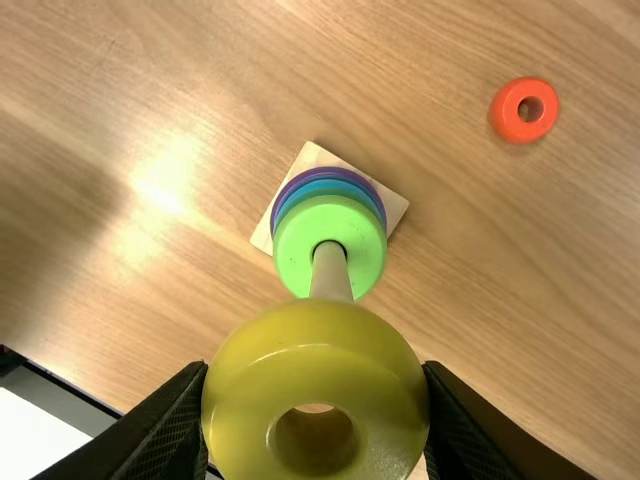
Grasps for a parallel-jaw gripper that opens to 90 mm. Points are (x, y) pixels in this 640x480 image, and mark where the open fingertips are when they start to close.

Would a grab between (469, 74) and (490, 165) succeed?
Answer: No

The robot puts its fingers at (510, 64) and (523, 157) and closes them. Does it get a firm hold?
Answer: Yes

